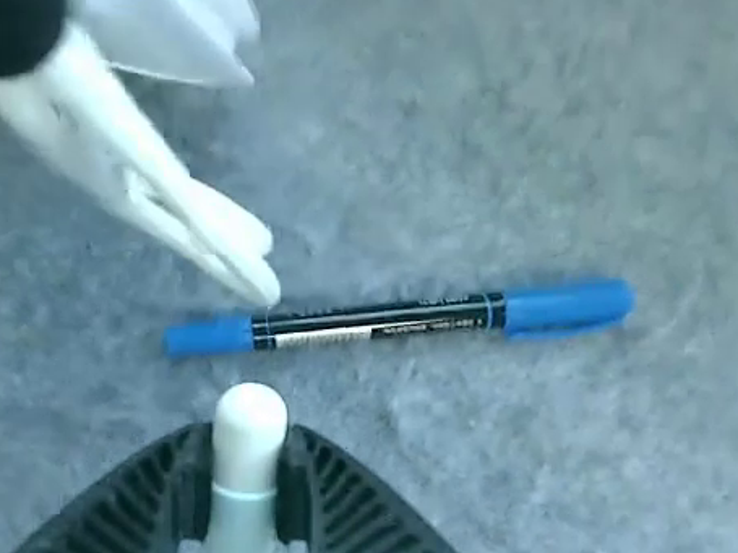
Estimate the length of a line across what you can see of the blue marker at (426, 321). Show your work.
Actual size ≈ 14.3 cm
Endpoints: (164, 348), (635, 300)
Size in the image = √((635 − 164)² + (348 − 300)²) = 473 px
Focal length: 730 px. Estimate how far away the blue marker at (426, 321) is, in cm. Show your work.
Depth = focal length × actual size / size in the image = 730 × 14.3 / 473 = 22.1 cm
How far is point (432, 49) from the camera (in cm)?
24.6
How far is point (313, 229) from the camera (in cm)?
23.0
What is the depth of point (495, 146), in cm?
24.1
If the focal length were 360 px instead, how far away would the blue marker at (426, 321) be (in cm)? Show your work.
Depth = focal length × actual size / size in the image = 360 × 14.3 / 473 = 10.9 cm
